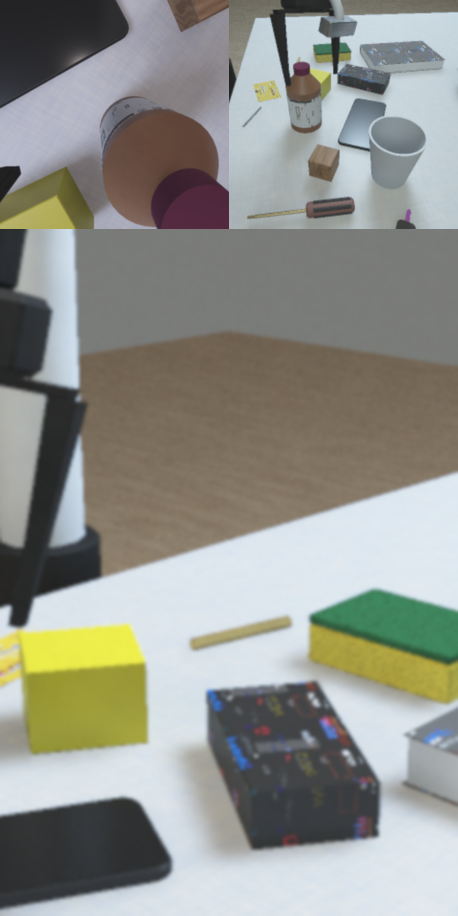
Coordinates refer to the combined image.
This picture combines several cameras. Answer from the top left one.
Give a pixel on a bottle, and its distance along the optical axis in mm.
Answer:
(166,178), 79 mm

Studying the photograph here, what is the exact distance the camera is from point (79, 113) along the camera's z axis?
0.634 feet

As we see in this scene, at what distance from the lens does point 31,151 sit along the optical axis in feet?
0.643

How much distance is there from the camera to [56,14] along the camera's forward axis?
0.553 feet

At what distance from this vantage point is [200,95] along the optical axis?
0.659 ft

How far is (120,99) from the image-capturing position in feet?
0.624

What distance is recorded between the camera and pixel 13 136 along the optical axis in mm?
192

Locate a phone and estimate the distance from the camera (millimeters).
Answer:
(37,33), 170 millimeters

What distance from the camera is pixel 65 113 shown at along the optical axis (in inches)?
7.56

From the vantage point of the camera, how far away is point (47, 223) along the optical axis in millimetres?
156
